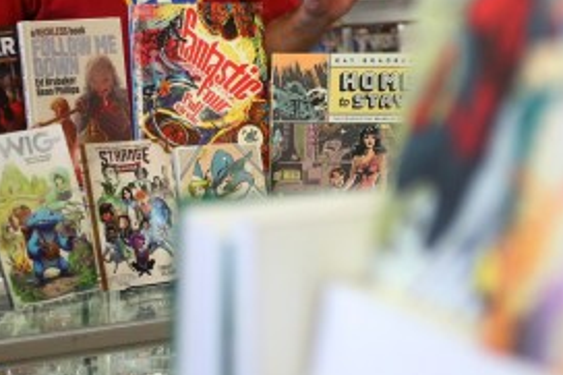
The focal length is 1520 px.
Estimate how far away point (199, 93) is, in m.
2.545
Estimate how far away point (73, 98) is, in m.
2.463
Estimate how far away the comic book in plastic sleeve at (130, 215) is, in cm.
239.3
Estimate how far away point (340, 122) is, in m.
2.557
